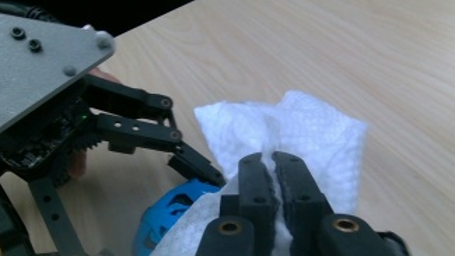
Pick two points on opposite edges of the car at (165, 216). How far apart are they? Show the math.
True size ≈ 5.5 cm
Endpoints: (133, 249), (200, 182)
Size in pixels = √((200 − 133)² + (249 − 182)²) = 95 px
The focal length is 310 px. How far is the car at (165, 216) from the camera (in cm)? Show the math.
Distance from the camera = focal length × true size / size in pixels = 310 × 5.5 / 95 = 17.9 cm
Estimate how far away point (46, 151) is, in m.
0.149
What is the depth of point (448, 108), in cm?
21.2
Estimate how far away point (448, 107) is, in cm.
21.3
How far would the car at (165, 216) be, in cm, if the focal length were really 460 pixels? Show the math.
Distance from the camera = focal length × true size / size in pixels = 460 × 5.5 / 95 = 26.6 cm
